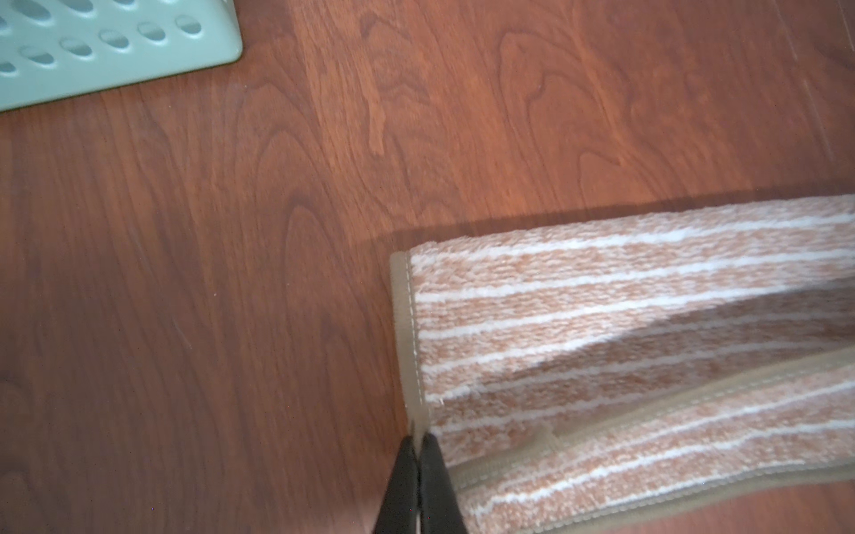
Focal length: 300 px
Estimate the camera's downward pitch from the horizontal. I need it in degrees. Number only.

79

